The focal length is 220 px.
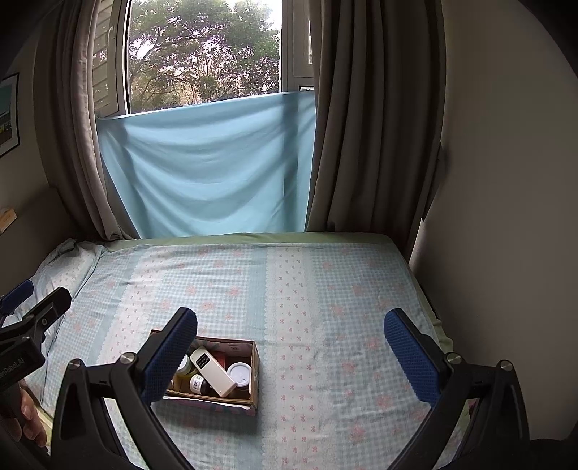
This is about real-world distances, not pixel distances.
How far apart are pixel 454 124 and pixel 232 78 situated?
3.175 ft

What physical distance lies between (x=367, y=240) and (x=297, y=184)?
0.435 meters

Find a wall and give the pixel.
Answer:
(506, 217)

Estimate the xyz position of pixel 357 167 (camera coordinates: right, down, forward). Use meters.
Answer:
(0.277, -0.319, 0.836)

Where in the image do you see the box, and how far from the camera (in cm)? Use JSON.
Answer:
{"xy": [255, 369], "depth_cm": 45.2}

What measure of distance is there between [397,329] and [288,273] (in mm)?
697

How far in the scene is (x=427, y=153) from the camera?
2.354 ft

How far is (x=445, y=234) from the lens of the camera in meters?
0.749

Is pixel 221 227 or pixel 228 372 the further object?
pixel 221 227

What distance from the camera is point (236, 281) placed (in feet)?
2.492

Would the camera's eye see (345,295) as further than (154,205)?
No

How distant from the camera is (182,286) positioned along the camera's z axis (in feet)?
2.397

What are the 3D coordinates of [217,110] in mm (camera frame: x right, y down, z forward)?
(-326, -607, 829)

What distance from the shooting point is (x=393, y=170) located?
2.750 feet

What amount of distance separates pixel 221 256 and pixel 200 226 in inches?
16.24

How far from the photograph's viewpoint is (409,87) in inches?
23.13

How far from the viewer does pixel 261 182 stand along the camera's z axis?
1.059 m

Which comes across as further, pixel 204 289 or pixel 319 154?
pixel 319 154

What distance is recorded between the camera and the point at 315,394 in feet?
1.517
